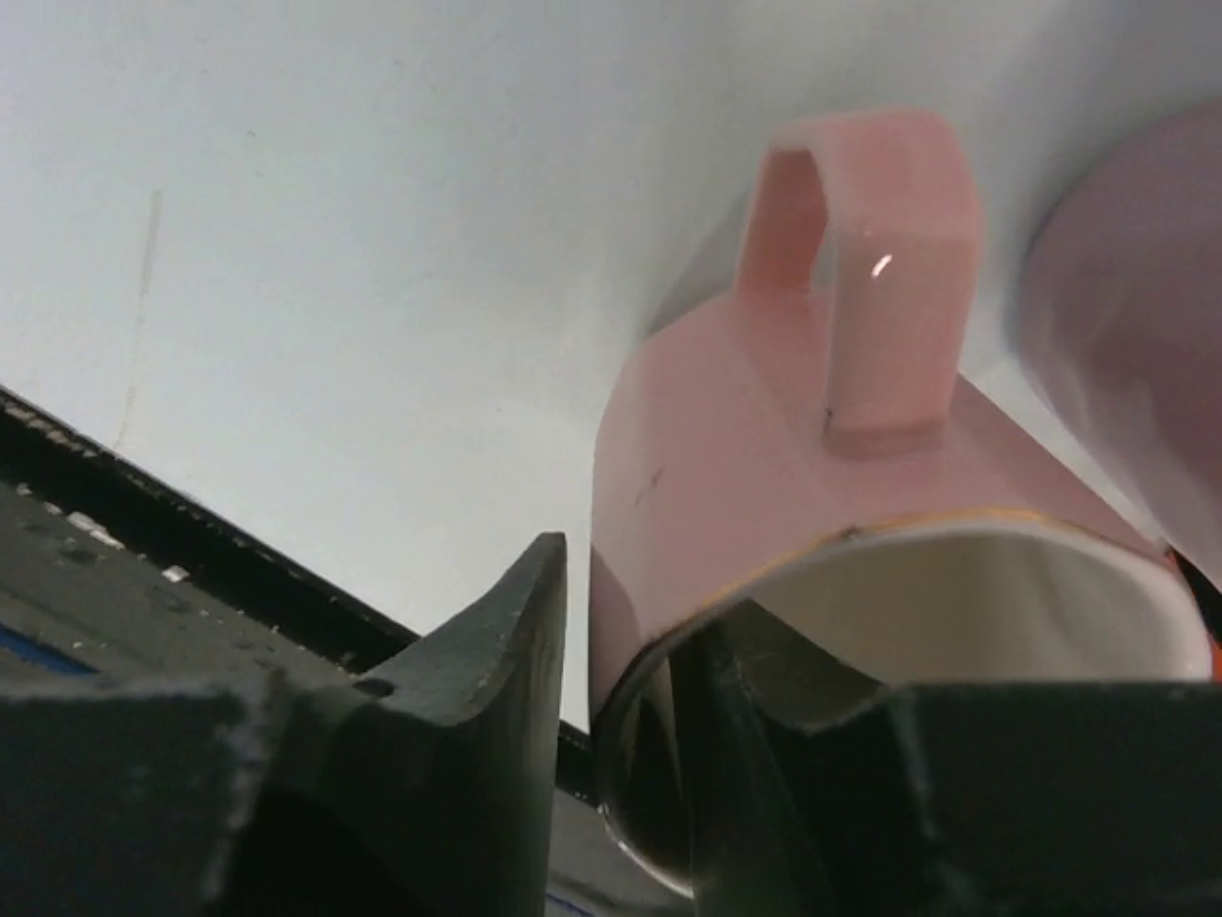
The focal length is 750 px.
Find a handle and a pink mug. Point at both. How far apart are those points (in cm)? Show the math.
Handle: at (862, 287), depth ≈ 7.8 cm
Pink mug: at (764, 459), depth ≈ 9.6 cm
Offset across the image ≈ 1.9 cm
Depth offset = 9.6 - 7.8 = 1.8 cm
Straight-line distance = √(offset across the image² + depth offset²) = √(1.9² + 1.8²) = 2.6 cm
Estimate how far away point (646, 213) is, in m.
0.171
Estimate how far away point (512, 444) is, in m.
0.204
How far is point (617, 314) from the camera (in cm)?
18.4
